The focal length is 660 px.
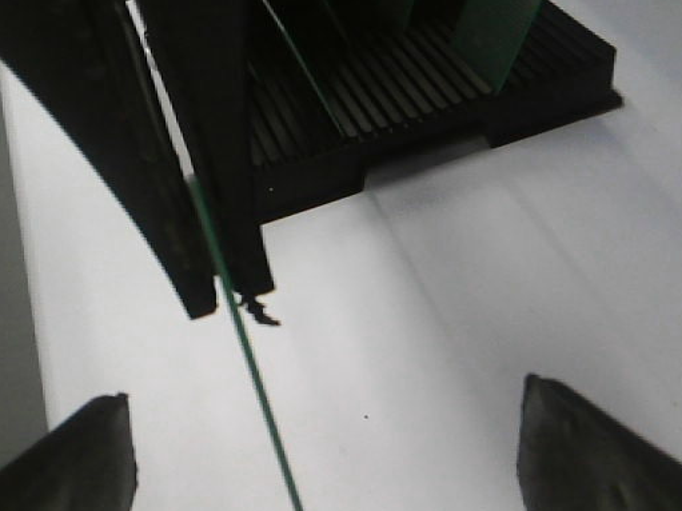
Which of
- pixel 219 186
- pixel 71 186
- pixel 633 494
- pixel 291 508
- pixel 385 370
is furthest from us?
pixel 71 186

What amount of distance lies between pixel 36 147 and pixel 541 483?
1.335 feet

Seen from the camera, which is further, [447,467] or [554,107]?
[554,107]

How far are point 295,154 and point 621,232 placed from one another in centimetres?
18.3

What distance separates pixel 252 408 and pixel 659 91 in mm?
323

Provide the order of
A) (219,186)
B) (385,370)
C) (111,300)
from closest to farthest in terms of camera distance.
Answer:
(219,186)
(385,370)
(111,300)

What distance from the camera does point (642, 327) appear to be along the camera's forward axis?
1.093 feet

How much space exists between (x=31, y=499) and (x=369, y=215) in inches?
12.26

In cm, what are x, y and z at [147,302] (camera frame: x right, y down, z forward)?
(-10.5, 2.5, 35.2)

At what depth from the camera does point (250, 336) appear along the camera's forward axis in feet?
1.106

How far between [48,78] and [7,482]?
2.37 inches

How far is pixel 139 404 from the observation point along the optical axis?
12.50 inches

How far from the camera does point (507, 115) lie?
40.0 centimetres

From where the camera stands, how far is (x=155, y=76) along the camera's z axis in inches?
5.37

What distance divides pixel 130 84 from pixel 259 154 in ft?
0.856

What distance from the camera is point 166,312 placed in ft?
1.140

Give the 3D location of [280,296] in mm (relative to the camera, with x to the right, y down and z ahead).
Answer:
(-32, 22, 351)

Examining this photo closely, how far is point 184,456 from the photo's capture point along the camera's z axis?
0.991 feet

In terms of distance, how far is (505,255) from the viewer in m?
0.362

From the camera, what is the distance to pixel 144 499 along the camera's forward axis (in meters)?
0.292

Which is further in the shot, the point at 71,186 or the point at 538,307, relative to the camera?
the point at 71,186

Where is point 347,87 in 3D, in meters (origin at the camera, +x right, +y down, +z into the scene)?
(0.004, -0.102, 0.401)

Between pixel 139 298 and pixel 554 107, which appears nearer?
pixel 139 298
